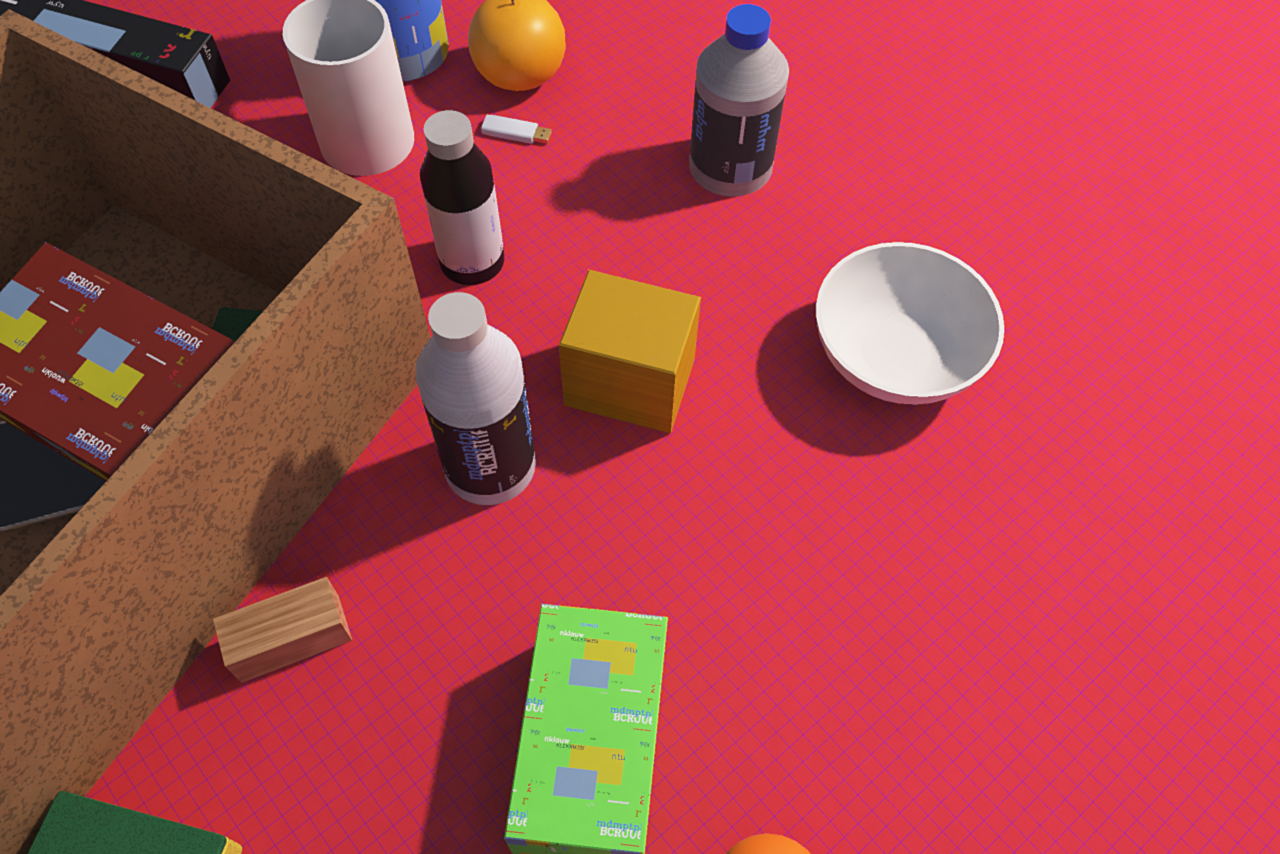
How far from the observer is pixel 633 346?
700 millimetres

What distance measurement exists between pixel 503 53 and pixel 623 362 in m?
0.310

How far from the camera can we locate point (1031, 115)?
90.8cm

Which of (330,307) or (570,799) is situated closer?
(570,799)

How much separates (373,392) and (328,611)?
14.6 centimetres

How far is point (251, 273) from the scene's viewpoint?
2.643 feet

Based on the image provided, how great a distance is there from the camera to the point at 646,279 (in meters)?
0.821

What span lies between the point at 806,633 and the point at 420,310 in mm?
321

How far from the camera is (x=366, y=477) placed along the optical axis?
0.738 m

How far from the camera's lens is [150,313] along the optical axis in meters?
0.657

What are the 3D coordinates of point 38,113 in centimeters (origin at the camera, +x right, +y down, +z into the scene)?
(-40.2, -20.9, 74.7)

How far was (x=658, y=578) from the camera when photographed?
0.707m

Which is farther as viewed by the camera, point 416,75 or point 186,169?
point 416,75

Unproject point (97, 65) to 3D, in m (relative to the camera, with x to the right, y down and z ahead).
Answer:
(-0.332, -0.221, 0.684)

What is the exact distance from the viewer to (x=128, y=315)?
658 mm

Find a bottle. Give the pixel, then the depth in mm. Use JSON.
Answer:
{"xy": [461, 201], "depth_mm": 737}

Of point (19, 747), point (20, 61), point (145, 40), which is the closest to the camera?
point (19, 747)

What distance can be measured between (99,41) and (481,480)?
48.9cm
